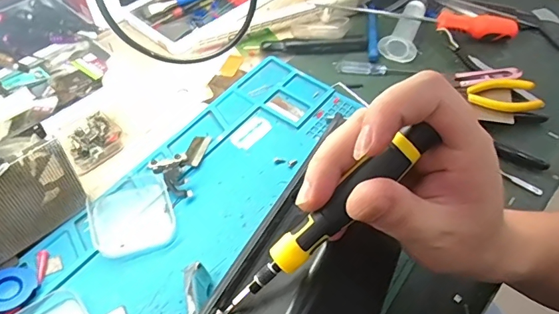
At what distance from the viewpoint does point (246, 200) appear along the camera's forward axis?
1.311 feet

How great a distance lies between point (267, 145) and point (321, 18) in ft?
0.71

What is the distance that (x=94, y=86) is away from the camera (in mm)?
480

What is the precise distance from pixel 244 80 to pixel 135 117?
120 millimetres

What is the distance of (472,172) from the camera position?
198 mm

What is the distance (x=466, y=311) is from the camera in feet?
1.09

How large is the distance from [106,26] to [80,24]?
27mm

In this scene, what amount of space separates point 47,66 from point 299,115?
28.6cm

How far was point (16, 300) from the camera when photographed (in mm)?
327

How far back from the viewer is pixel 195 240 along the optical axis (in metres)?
0.37

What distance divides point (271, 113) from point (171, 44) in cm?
15.8

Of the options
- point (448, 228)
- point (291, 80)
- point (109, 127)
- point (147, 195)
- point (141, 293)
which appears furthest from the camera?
point (291, 80)

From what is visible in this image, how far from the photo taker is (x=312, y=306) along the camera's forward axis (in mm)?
216

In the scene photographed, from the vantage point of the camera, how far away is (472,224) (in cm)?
20.8

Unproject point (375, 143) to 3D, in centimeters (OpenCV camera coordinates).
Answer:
(4.0, -0.6, 18.6)

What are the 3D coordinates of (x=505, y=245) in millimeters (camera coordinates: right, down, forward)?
(122, 48, 235)

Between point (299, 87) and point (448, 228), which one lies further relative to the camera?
point (299, 87)

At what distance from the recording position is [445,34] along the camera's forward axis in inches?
20.65

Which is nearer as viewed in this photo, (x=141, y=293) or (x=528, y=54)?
(x=141, y=293)

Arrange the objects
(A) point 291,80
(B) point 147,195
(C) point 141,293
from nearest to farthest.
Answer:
(C) point 141,293 → (B) point 147,195 → (A) point 291,80

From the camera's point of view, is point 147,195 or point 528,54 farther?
point 528,54

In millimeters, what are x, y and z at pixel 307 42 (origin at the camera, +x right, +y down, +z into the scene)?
(32, -132, 515)

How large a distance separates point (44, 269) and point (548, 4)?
2.146 feet
